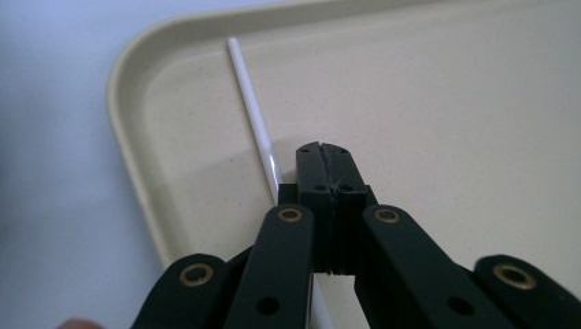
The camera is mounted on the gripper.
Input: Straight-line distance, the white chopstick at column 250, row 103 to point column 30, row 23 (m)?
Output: roughly 0.081 m
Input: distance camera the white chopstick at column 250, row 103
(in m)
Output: Approximately 0.114 m.
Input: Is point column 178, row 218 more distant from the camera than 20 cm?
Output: No.
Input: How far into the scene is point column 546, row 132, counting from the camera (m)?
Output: Somewhere near 0.166 m.
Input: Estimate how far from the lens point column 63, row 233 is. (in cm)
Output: About 8.7 cm.
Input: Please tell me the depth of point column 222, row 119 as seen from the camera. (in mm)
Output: 109 mm, roughly.
